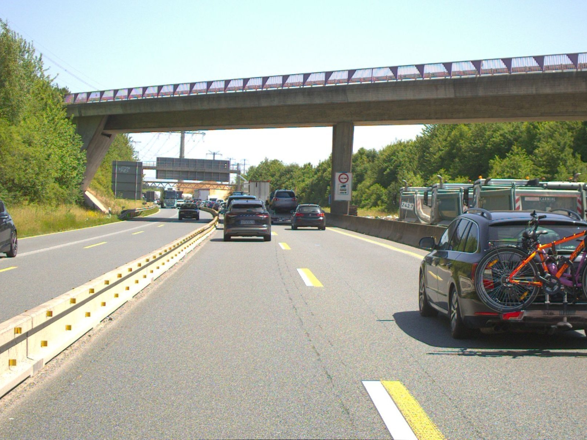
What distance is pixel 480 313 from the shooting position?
13143mm

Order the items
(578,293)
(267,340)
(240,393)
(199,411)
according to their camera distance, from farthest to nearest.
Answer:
(267,340)
(578,293)
(240,393)
(199,411)

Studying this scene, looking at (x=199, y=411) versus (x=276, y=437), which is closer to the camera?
(x=276, y=437)

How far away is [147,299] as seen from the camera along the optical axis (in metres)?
19.2

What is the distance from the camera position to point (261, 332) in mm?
14695

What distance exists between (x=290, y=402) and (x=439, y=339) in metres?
4.74

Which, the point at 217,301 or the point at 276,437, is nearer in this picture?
the point at 276,437

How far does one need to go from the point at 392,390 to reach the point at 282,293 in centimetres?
1035

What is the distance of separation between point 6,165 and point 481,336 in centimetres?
5265

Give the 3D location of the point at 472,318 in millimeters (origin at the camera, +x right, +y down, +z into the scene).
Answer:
(1913, 1039, 13420)

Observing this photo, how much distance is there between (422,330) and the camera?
49.2ft

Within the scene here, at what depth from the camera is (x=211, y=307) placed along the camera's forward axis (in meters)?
17.8

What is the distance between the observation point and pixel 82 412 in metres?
9.04

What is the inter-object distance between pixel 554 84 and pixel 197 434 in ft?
211

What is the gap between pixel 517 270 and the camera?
12.0 m

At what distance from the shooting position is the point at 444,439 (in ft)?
27.1

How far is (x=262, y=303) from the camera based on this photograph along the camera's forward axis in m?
18.6

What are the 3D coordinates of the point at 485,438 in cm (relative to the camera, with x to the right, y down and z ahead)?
(124, 141, 813)

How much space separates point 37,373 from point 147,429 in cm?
229

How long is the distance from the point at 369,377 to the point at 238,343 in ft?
9.26

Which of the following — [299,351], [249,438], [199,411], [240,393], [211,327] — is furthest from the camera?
[211,327]

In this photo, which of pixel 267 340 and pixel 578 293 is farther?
pixel 267 340

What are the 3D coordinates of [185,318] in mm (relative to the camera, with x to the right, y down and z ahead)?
(-1385, 1256, 16097)
